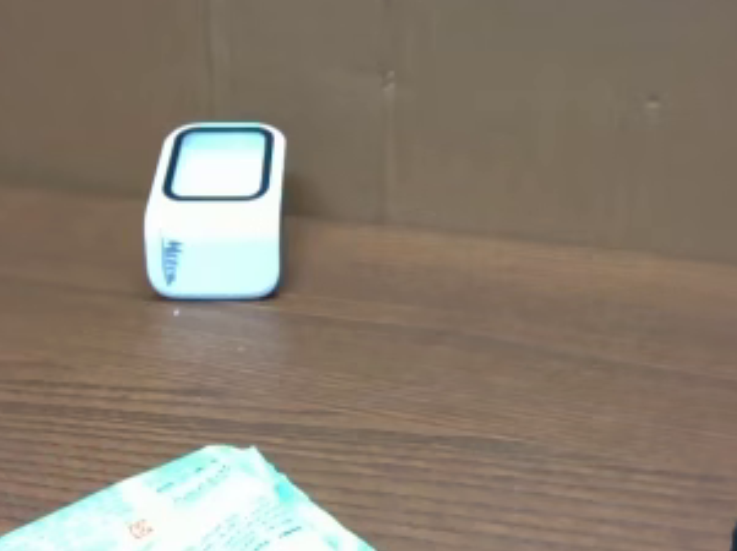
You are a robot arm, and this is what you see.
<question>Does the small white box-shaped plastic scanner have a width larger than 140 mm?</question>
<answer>No.</answer>
